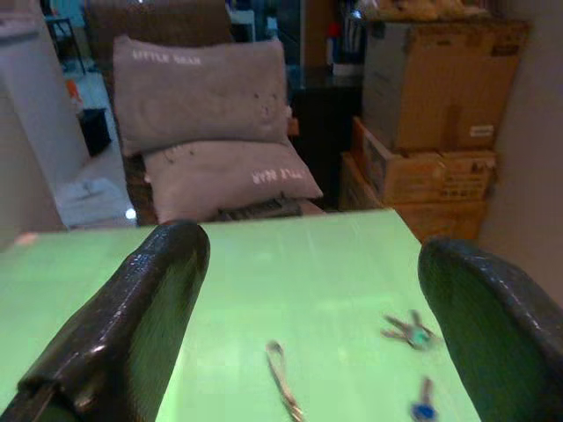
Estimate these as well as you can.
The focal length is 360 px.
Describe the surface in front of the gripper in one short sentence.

It is a flat, plain, light green surface.

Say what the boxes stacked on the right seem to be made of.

Brown cardboard.

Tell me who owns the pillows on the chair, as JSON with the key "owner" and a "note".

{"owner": null, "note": "can't tell from the photo"}

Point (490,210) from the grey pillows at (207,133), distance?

Approx. 83.7 cm.

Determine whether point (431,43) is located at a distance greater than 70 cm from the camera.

Yes.

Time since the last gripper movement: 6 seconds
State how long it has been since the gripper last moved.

6 seconds

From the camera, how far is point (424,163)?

Approx. 98.6 cm.

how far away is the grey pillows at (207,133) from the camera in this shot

Approx. 86.3 cm.

